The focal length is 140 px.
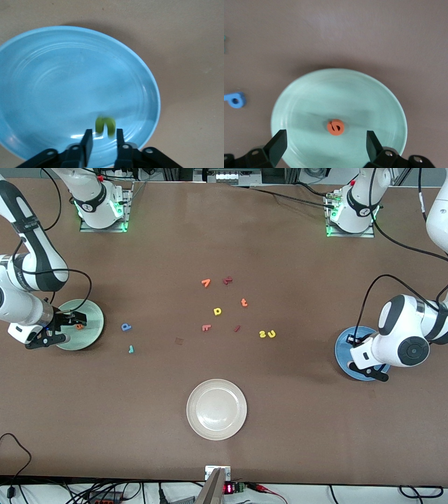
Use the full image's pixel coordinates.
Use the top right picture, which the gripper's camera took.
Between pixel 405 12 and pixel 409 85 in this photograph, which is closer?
pixel 405 12

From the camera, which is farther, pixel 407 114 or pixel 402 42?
pixel 407 114

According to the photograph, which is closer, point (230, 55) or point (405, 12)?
point (405, 12)

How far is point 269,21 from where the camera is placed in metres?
0.188

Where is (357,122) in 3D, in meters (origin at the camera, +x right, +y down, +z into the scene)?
(0.033, 0.060, 0.215)

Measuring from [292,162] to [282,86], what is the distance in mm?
125

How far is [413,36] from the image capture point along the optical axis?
179 mm

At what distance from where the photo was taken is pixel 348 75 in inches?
7.29

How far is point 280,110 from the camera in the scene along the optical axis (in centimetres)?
19.8

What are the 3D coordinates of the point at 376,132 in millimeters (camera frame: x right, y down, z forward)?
(63, 77, 216)

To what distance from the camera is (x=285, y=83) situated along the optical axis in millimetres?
210

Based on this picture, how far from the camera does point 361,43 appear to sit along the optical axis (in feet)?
0.612

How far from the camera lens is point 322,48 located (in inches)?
7.58

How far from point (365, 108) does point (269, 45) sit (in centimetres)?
17.0

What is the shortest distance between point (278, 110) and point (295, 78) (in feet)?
0.175

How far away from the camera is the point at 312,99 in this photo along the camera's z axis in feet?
0.686

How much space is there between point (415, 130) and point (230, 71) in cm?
30.8
